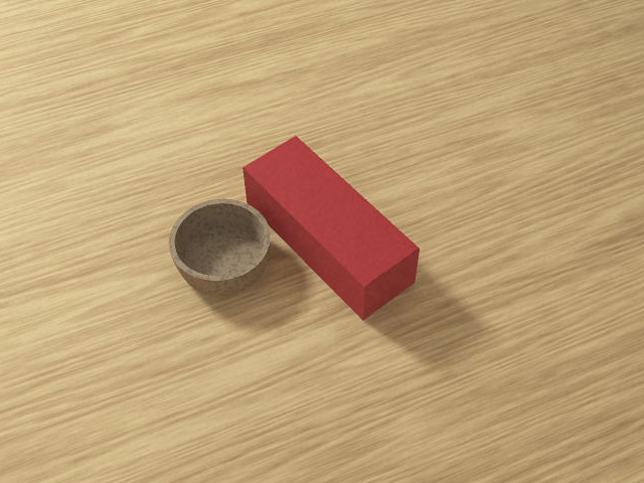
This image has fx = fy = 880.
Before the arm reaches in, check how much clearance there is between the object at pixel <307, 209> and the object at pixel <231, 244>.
1.0 cm
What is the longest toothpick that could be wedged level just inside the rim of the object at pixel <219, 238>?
7.3 cm
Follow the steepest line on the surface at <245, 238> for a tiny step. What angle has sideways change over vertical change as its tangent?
89 degrees
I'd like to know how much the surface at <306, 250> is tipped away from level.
90 degrees
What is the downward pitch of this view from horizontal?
54 degrees
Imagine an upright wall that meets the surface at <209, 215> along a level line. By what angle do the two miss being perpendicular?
82 degrees
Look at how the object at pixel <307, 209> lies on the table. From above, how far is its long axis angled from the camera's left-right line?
51 degrees
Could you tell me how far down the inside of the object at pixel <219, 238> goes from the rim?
2.7 cm
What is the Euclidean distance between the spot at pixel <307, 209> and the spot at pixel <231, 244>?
8.0 cm
